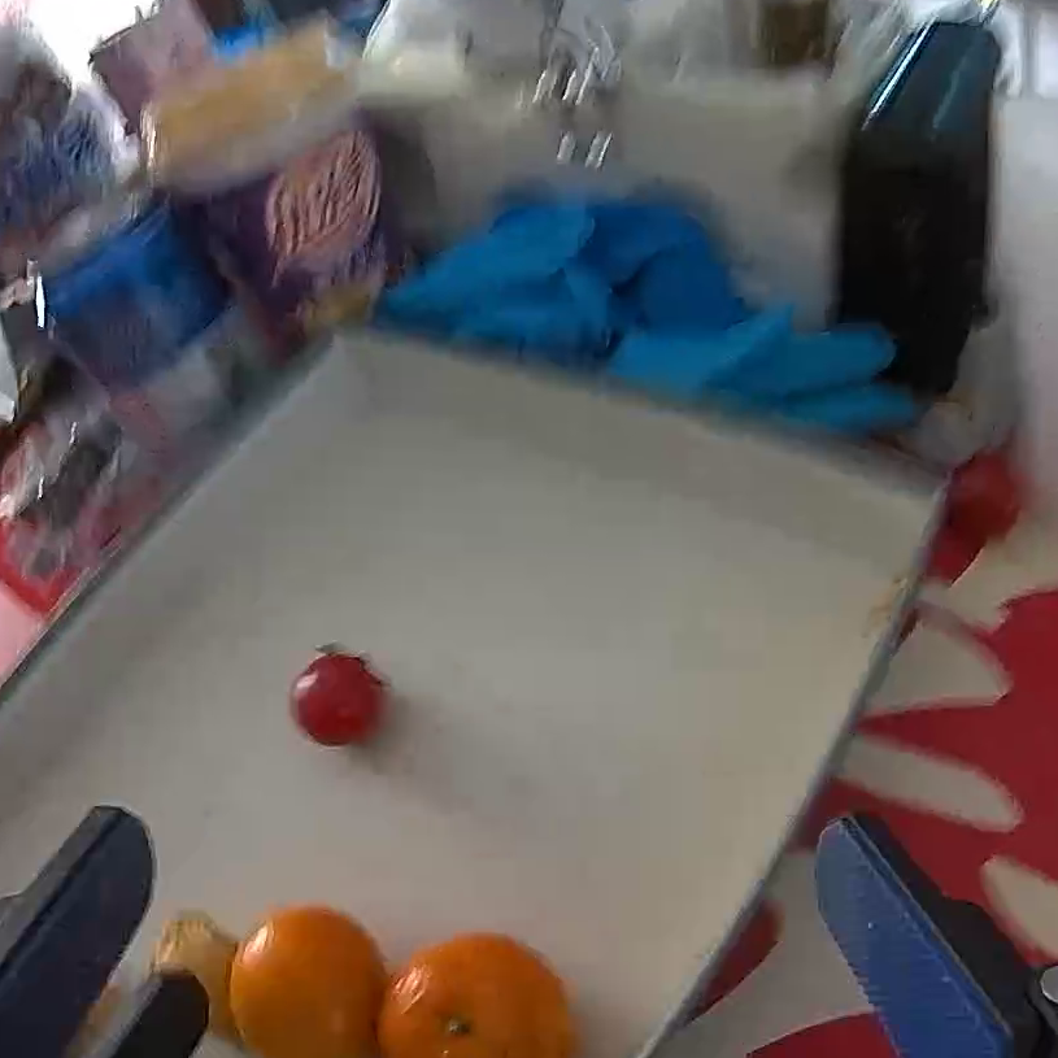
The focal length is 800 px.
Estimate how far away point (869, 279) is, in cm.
19.2
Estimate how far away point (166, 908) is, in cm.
18.5
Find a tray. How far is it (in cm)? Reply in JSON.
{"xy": [628, 617], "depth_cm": 19.8}
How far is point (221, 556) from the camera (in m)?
0.255
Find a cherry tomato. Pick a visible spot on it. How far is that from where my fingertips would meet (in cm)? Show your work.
Where the fingertips would meet: pixel (488, 804), depth ≈ 12.9 cm
Cherry tomato: pixel (340, 700), depth ≈ 19.1 cm
Forward = object depth - fingertip depth = 19.1 - 12.9 = 6.2 cm
Right of the fingertips ≈ -3.5 cm
Down from the fingertips ≈ -0.8 cm
Straight-line distance = √(forward² + right² + down²) = √(6.2² + (-3.5)² + (-0.8)²) = 7.2 cm
